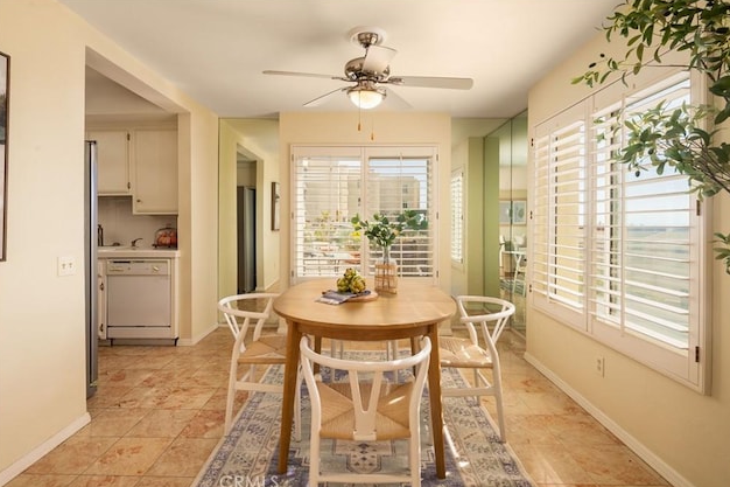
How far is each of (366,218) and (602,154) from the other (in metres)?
2.44

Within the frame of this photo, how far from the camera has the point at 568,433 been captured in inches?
93.6

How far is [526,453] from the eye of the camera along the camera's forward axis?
2.17 meters

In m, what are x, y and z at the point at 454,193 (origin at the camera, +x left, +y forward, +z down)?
(-1.32, 5.85, -0.74)

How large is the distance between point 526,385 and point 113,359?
3697 mm

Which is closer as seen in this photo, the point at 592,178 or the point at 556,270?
the point at 592,178

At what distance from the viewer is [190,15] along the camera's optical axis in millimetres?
2423

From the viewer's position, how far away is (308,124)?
14.6 feet

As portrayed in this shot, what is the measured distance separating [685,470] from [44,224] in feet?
11.5

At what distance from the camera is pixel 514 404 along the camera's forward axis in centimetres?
277

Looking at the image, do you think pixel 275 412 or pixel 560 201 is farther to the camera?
pixel 560 201

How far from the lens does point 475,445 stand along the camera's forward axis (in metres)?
2.24

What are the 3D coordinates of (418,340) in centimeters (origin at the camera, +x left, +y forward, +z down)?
(-36, 270, 66)

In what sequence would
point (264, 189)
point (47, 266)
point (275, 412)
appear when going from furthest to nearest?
1. point (264, 189)
2. point (275, 412)
3. point (47, 266)

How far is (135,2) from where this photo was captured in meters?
2.32

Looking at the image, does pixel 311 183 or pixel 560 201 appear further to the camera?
pixel 311 183

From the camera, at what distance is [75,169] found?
95.5 inches

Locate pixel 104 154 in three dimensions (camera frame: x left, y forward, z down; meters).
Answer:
(2.87, 4.38, -0.98)

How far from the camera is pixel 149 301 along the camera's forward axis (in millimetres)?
4056

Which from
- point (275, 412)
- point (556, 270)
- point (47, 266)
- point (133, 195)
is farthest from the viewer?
point (133, 195)

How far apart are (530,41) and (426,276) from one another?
2.50 metres

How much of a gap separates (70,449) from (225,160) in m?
3.56

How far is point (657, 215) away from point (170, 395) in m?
3.34
